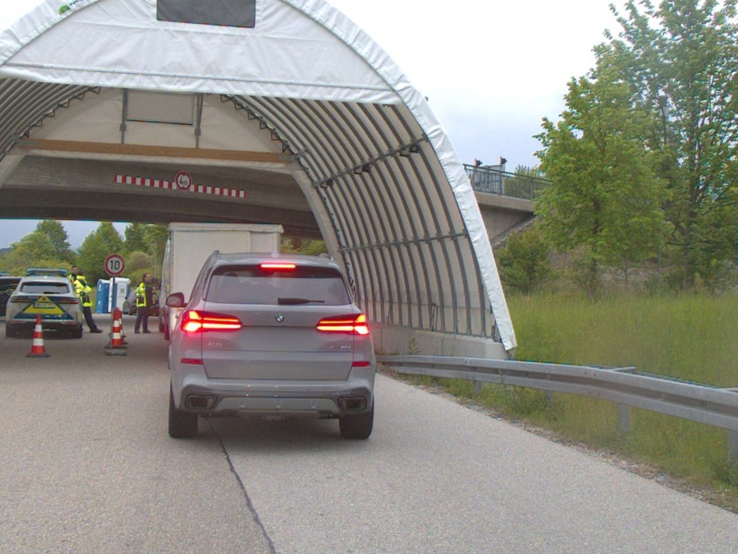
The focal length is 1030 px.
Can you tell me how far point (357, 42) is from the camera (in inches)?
678

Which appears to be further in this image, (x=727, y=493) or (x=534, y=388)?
(x=534, y=388)

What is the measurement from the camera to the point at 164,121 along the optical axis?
26.2m

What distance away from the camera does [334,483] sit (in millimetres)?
8270

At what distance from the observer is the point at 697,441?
31.5 ft

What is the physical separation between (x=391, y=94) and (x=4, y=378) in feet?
25.0

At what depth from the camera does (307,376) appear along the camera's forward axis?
9.16 meters

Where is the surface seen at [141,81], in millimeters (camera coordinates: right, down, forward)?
(-3638, -2972, 16248)

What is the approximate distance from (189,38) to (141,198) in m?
28.5

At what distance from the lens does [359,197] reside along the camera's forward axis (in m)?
24.3

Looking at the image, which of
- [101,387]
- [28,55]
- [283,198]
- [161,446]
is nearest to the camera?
[161,446]

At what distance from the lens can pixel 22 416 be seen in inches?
440

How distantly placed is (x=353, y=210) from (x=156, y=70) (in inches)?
375

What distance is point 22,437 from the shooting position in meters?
9.74

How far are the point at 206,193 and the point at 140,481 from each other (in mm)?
33383

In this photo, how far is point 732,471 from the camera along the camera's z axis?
8613 mm

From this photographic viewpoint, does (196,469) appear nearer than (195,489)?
No

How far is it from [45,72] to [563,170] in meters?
15.2

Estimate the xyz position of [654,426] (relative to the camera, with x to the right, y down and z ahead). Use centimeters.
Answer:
(328, 164, 1204)

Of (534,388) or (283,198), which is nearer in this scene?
(534,388)

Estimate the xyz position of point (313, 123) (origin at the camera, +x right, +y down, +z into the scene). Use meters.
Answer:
(-1.29, -3.38, 23.77)

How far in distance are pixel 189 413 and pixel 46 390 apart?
16.0ft

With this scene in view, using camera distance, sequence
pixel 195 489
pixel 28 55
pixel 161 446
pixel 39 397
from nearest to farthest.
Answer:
pixel 195 489
pixel 161 446
pixel 39 397
pixel 28 55
